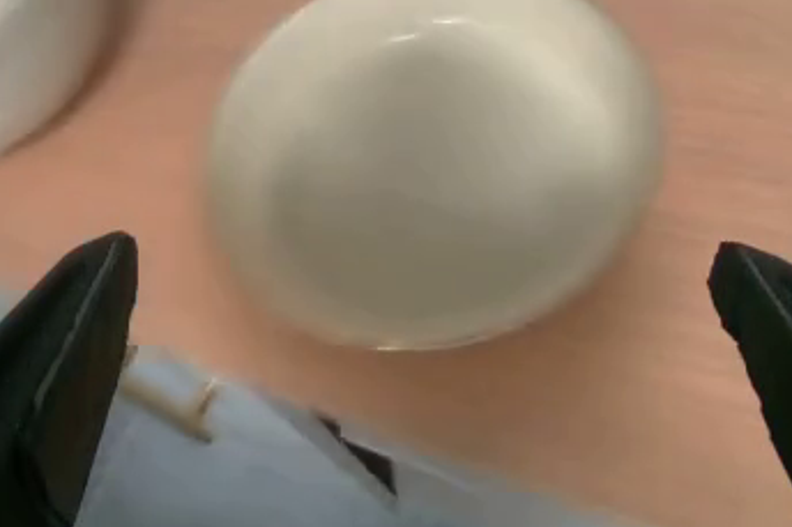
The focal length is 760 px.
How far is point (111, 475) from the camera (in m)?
1.053
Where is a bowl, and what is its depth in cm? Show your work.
Pixel: (436, 132)
Edges: (210, 155), (659, 155)
Span in the image = 659 - 210 = 449 px
Real span ≈ 14.3 cm
Distance from the camera = focal length · real span / span in the image = 760 · 14.3 / 449 = 24.2 cm
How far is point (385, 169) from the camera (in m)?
0.241
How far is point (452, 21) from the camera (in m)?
0.252
